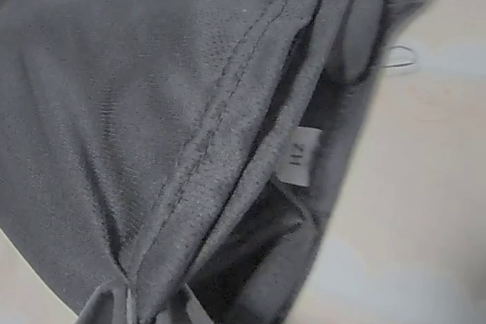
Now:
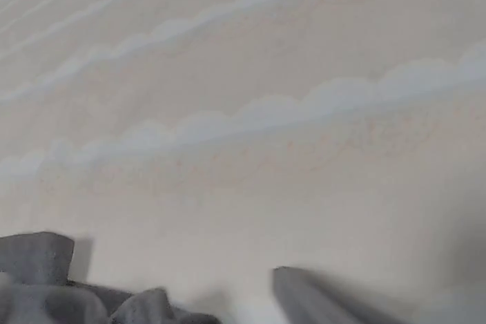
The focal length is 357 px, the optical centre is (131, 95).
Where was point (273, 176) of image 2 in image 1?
out of view
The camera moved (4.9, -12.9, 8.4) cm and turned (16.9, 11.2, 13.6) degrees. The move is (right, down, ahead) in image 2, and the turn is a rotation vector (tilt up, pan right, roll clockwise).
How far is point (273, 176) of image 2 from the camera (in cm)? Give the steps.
Same point in image 1: out of view, so can't triangulate
Depth by eye ≈ 11.6 cm
